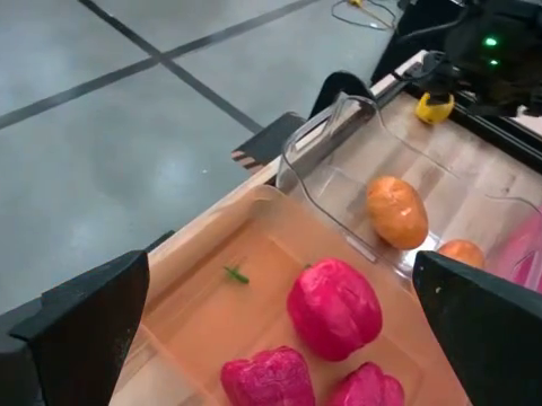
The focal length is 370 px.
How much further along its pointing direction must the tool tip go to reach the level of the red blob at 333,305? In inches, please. 6.4 in.
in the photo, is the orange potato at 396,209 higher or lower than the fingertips Higher.
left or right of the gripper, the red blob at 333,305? Right.
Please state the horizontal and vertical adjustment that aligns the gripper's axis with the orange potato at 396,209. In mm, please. 151 mm right, then 87 mm down.
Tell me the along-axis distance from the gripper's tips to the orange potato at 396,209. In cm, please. 28.7 cm.
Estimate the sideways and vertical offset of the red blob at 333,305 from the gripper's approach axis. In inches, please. 2.3 in right, then 5.0 in down.
